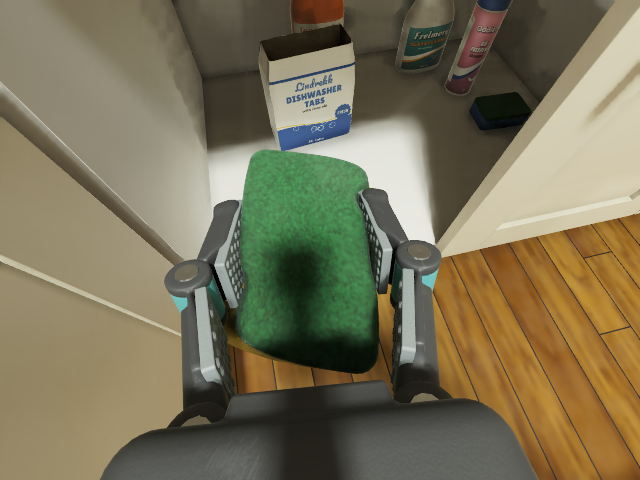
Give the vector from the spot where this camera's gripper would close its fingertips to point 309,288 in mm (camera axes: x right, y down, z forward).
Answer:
(3, 23, -18)

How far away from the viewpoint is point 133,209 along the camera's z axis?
261 mm

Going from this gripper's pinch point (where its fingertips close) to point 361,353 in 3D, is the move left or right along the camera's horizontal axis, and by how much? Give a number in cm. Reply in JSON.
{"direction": "right", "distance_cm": 2.2}

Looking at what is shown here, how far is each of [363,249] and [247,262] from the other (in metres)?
0.047

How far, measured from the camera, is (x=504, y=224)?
0.450 metres

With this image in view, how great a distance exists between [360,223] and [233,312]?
0.207 ft

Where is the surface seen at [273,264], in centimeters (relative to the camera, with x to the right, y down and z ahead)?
(-1.9, 1.0, 12.1)

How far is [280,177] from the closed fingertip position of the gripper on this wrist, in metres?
0.028

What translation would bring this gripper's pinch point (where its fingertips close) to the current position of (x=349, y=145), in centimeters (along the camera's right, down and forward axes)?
(6.6, -18.5, 46.4)

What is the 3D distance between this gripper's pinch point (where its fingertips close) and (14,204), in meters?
0.142

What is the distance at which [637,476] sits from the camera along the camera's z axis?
0.485 meters

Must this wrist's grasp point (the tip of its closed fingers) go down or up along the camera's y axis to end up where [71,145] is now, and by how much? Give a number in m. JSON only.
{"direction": "up", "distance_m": 0.058}

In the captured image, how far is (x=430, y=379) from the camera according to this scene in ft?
0.251

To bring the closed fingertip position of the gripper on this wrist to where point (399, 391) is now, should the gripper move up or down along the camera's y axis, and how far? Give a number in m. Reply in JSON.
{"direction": "down", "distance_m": 0.038}

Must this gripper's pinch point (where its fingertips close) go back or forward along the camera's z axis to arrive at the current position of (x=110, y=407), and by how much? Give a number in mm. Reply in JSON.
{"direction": "forward", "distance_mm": 50}

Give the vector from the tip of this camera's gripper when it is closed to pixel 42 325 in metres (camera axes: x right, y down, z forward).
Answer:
(-0.132, 0.047, 0.015)

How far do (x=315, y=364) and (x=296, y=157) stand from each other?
94mm

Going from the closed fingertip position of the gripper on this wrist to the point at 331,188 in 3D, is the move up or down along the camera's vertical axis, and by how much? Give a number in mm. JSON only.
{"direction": "up", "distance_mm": 20}

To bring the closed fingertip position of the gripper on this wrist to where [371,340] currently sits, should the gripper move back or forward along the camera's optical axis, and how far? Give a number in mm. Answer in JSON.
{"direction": "back", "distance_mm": 26}

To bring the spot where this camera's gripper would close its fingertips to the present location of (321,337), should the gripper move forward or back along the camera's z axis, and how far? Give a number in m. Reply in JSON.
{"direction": "back", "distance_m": 0.025}
